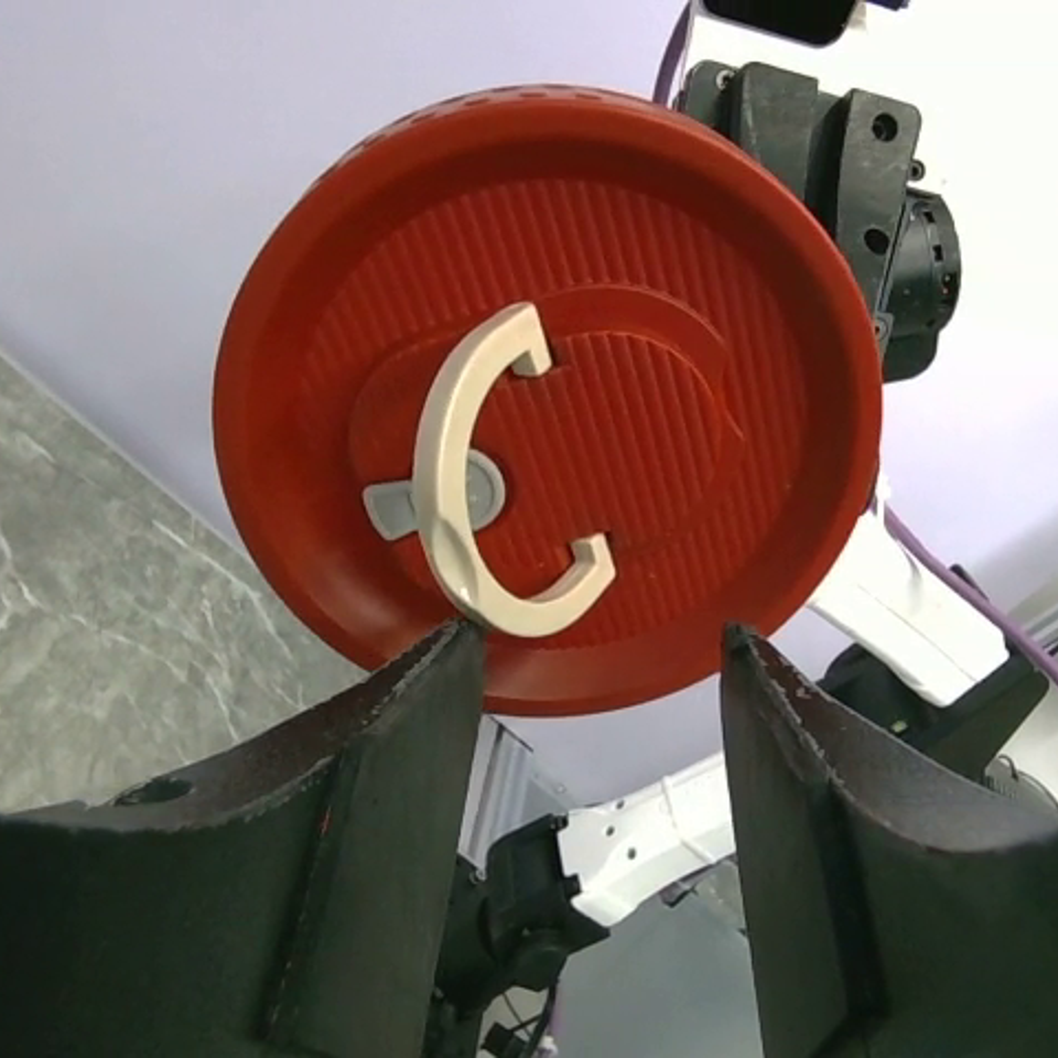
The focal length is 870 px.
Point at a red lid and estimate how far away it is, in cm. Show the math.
Position in the image: (704, 419)
Opposite edges: (284, 219), (810, 594)
Span in the image = √((810 - 284)² + (594 - 219)²) = 646 px
Real span ≈ 10.9 cm
Distance = focal length × real span / span in the image = 870 × 10.9 / 646 = 14.7 cm
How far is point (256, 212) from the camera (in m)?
0.68
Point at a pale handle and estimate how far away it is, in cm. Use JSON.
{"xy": [508, 342], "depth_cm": 13.3}
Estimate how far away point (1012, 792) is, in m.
0.68
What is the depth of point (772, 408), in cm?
15.0
